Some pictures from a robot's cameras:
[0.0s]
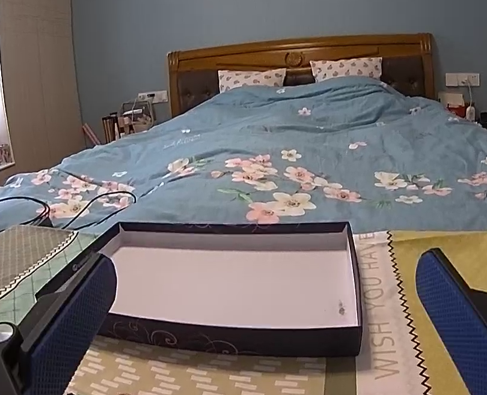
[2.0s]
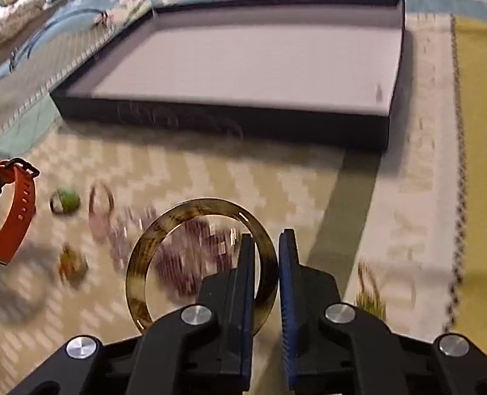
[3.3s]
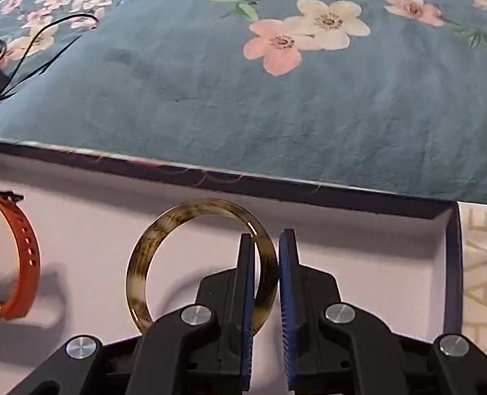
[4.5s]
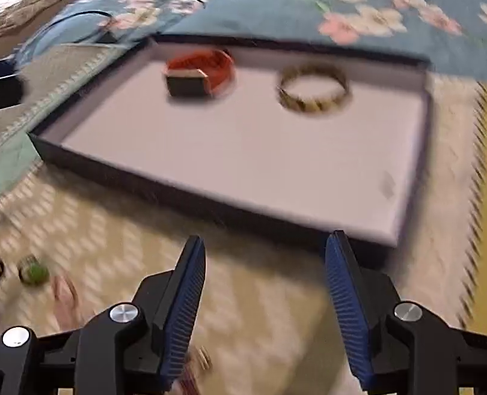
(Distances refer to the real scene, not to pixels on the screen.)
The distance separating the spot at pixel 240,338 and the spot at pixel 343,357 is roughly 5.1 cm.
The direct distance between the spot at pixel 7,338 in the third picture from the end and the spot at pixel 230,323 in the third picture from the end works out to 18.0 cm.
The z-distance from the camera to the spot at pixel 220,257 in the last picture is 20.9 cm.
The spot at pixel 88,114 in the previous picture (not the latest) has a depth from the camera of 37.1 cm.
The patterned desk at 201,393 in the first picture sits 24.2 cm from the camera.
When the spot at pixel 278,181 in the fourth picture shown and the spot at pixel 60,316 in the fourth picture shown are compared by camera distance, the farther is the spot at pixel 278,181 in the fourth picture shown.
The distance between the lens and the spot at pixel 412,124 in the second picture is 21.8 cm.
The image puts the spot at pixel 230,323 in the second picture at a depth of 7.8 cm.
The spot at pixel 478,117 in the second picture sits 20.6 cm from the camera.
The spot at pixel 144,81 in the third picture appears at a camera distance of 37.0 cm.
